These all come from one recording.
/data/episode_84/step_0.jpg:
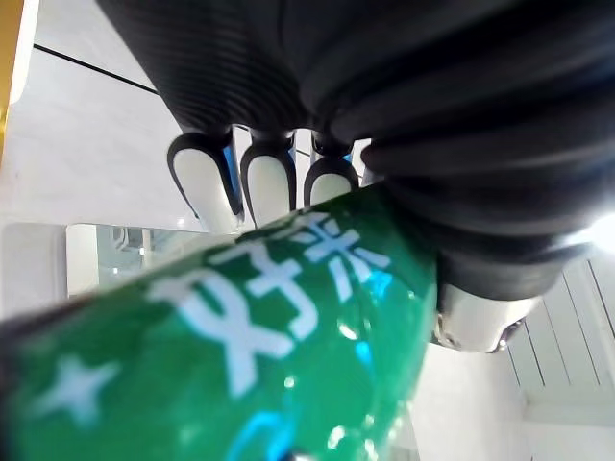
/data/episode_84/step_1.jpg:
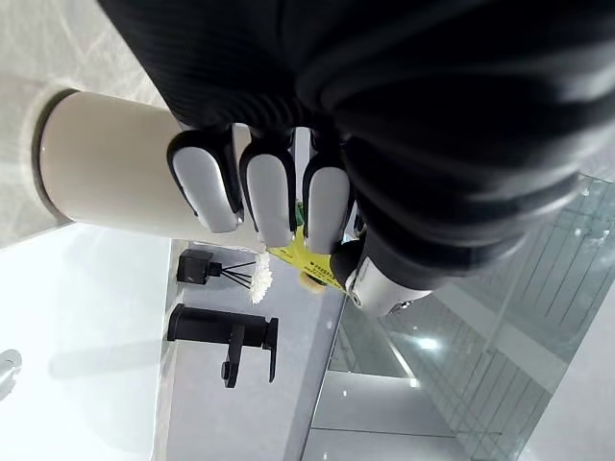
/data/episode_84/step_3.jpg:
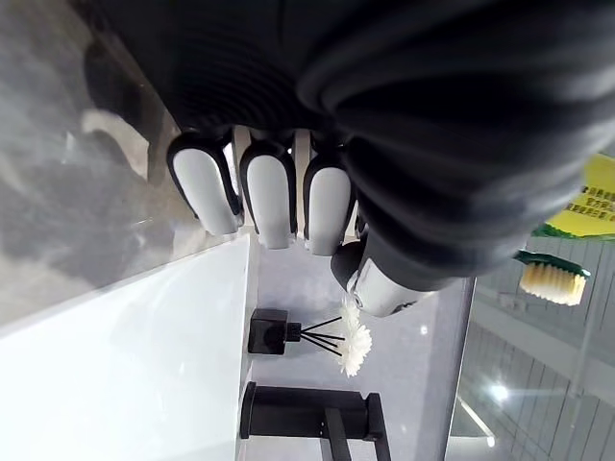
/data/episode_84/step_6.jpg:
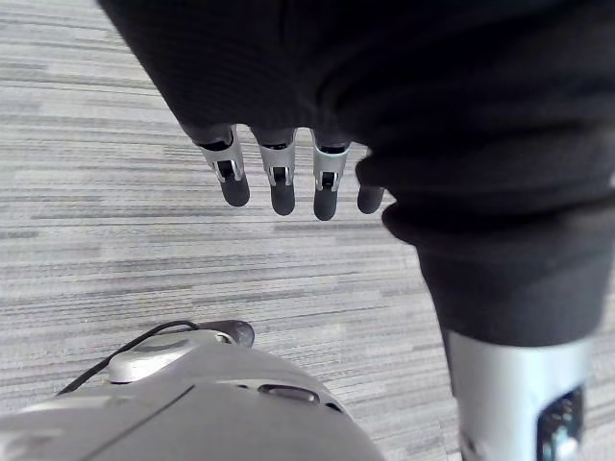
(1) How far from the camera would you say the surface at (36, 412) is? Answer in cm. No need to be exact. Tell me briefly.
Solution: 11 cm or so.
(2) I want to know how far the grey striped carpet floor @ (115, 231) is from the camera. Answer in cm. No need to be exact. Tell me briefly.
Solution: Looks like 53 cm.
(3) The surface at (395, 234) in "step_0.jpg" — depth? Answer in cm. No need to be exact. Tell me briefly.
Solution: Maybe 7 cm.
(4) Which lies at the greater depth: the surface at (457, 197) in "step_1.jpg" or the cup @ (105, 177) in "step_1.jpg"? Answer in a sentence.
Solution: The more distant is the cup @ (105, 177) in "step_1.jpg".
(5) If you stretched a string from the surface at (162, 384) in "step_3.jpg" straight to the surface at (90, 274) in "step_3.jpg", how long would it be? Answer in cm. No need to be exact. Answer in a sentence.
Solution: That's roughly 5 cm.
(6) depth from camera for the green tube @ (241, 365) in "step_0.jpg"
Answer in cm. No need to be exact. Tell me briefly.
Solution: 5 cm or so.
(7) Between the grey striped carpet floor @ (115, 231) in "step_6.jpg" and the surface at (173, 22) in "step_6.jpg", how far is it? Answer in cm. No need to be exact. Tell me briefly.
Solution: Straight line: 57 cm.
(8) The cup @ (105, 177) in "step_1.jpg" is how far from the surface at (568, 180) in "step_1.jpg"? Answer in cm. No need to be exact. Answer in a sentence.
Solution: The distance is about 19 cm.
